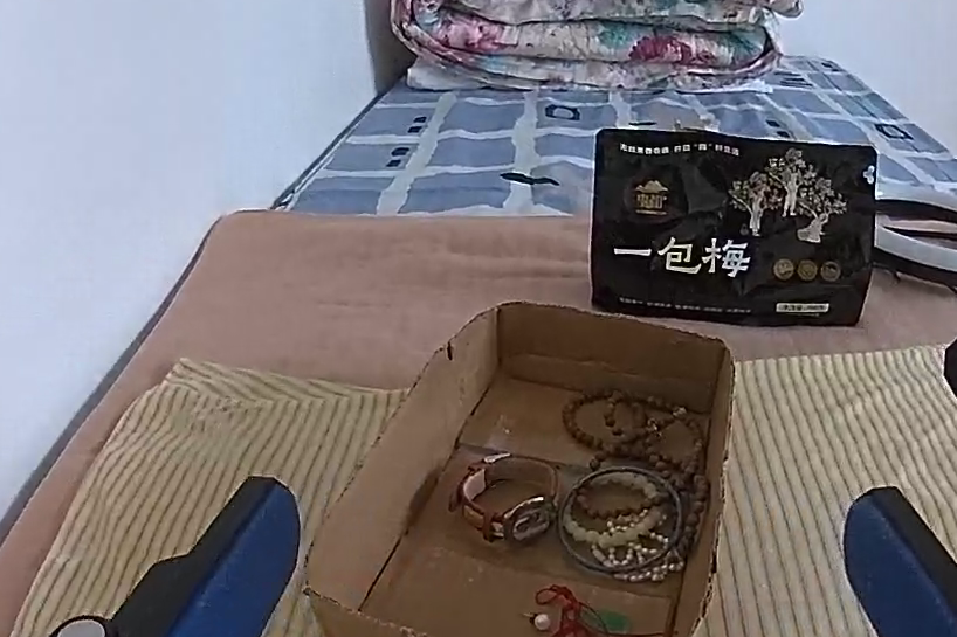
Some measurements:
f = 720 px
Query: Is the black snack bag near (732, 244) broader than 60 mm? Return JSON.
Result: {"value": true}
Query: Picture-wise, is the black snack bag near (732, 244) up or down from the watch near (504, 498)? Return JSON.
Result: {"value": "up"}
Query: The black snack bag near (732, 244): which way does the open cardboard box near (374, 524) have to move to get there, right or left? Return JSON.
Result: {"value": "right"}
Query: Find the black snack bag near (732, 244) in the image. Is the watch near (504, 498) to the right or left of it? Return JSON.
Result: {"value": "left"}
